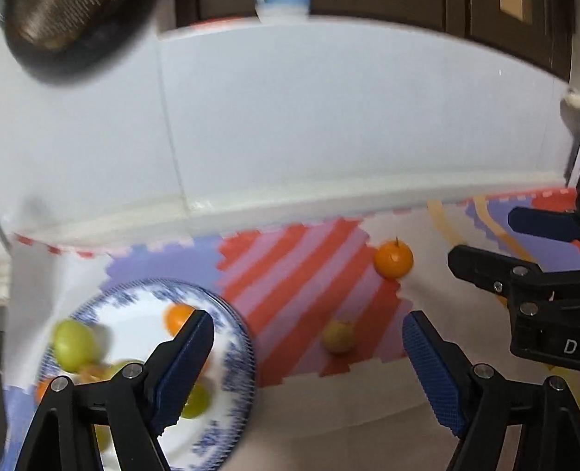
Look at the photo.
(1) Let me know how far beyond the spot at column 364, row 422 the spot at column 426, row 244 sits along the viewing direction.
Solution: The spot at column 426, row 244 is 0.150 metres farther back.
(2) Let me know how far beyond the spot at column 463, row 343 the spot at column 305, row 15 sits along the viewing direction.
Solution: The spot at column 305, row 15 is 0.038 metres farther back.
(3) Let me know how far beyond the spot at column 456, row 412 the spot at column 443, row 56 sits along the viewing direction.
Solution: The spot at column 443, row 56 is 0.197 metres farther back.
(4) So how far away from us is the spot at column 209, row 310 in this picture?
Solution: It's 0.243 metres away.
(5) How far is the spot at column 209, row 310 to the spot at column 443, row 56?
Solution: It's about 0.380 metres.
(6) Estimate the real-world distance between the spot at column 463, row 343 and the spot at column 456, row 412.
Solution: Somewhere around 0.183 metres.
